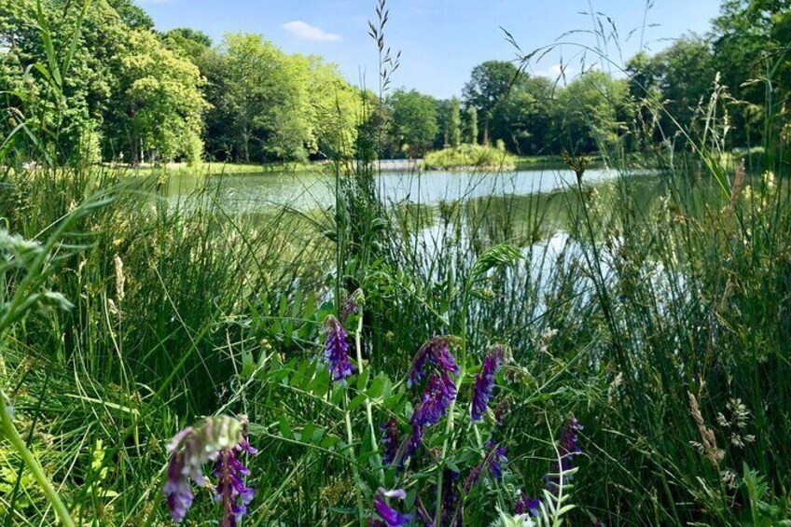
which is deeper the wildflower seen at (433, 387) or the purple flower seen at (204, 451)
wildflower
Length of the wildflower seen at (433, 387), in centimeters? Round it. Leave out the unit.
9
